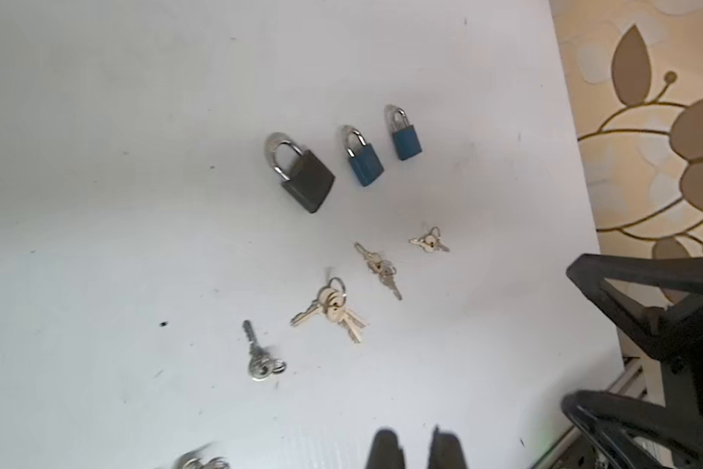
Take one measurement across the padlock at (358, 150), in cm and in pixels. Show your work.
True size ~ 4.6 cm
Edge pixels: (346, 125), (374, 181)
Size in the image = sqrt((374 - 346)**2 + (181 - 125)**2) = 63 px
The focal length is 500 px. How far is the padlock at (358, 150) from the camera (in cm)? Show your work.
Distance = focal length * true size / size in the image = 500 * 4.6 / 63 = 36.5 cm
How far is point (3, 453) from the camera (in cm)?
20.9
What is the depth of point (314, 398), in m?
0.33
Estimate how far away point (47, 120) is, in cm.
24.3
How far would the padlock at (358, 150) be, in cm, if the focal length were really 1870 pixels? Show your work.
Distance = focal length * true size / size in the image = 1870 * 4.6 / 63 = 136.5 cm
